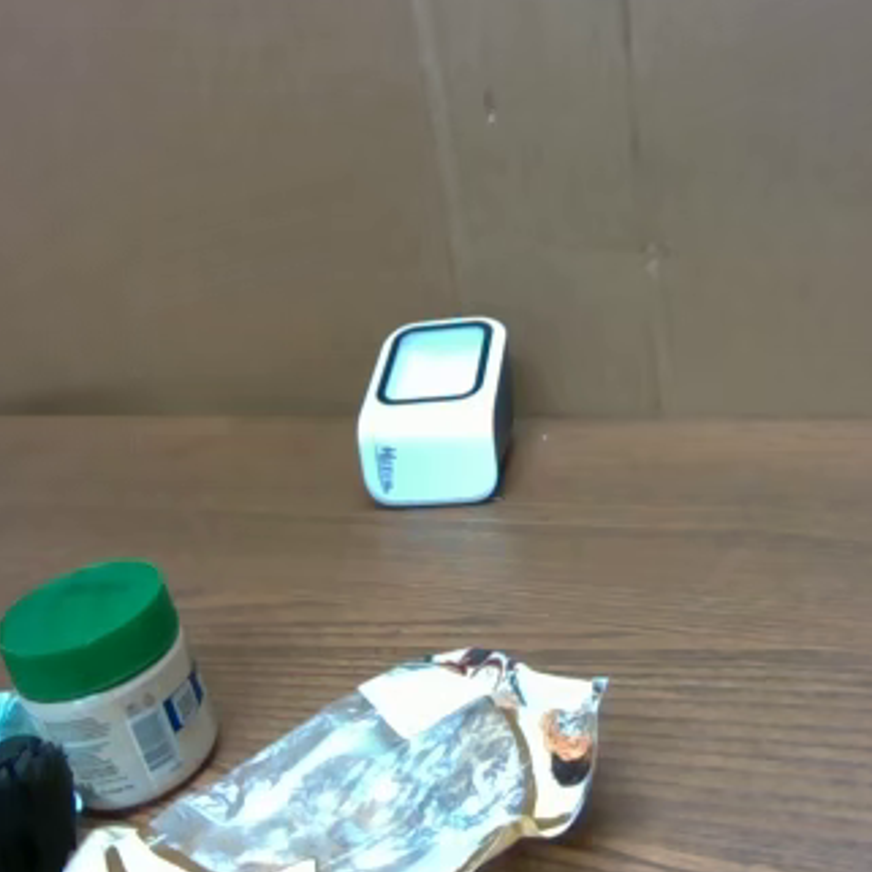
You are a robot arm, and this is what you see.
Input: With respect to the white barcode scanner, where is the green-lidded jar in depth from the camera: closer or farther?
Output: Closer.
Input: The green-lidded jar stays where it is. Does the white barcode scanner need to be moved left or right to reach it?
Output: Left.
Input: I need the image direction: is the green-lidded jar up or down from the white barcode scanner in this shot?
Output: Down.
